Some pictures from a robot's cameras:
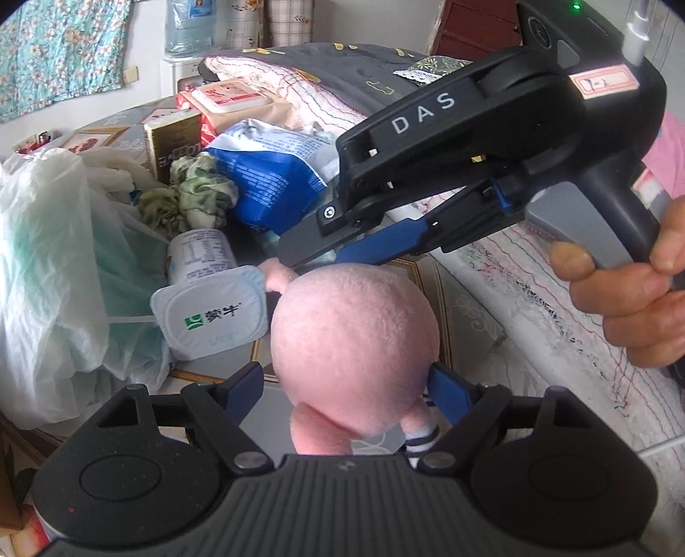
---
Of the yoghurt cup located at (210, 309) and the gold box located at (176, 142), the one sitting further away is the gold box.
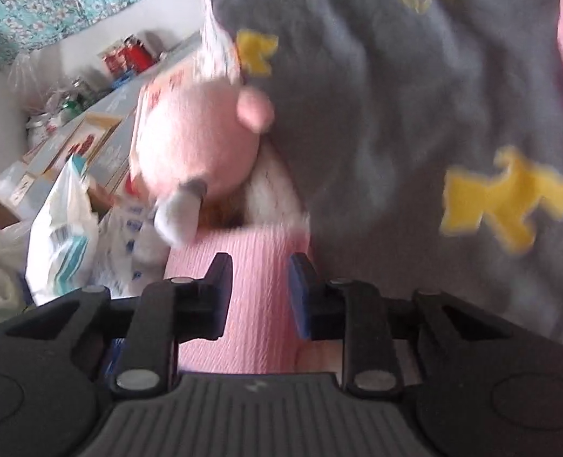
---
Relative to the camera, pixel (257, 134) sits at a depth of 26.1 cm.
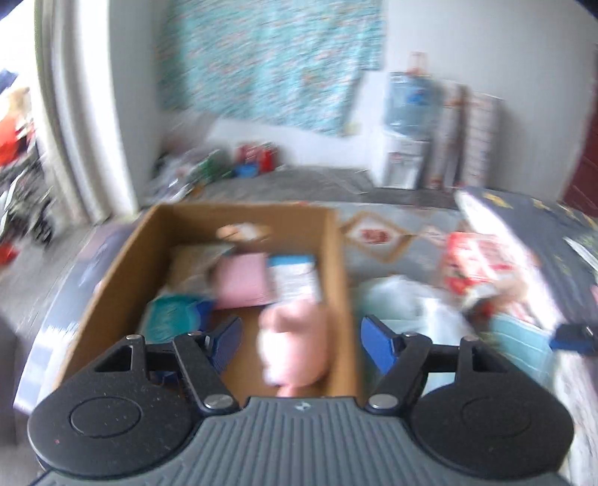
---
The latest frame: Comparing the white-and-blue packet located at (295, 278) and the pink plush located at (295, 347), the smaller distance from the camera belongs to the pink plush.
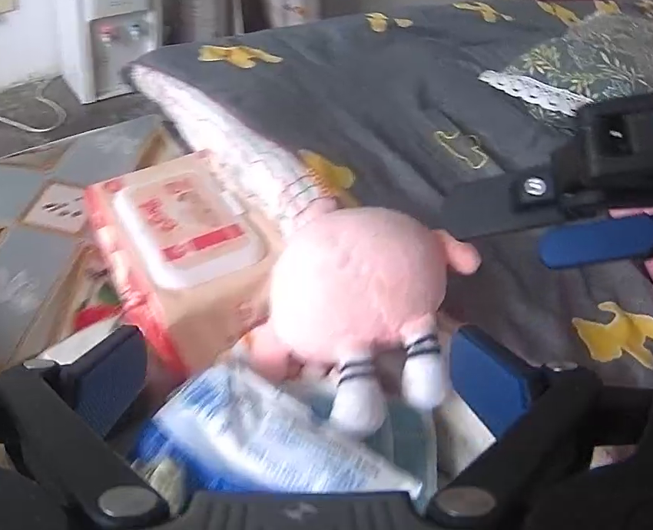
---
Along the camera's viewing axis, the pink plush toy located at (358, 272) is 29.9 cm out.
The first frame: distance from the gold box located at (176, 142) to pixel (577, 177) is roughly 30.6 cm
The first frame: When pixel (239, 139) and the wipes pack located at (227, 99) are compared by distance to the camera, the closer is pixel (239, 139).
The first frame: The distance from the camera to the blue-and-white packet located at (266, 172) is 21.2 cm.
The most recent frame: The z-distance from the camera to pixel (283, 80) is 54.6 cm.
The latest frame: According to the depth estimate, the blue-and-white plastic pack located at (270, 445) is 25.3 cm from the camera.
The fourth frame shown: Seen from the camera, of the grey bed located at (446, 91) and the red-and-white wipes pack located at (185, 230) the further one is the grey bed.
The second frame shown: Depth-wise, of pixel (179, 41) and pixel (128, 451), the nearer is pixel (128, 451).
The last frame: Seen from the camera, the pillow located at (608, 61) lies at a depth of 57.0 cm.
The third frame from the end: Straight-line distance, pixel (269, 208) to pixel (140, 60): 179.9 cm.
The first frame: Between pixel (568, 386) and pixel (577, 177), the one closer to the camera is pixel (577, 177).
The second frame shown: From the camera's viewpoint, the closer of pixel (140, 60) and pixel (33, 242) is pixel (33, 242).
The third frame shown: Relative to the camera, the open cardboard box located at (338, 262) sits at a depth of 32.9 cm.
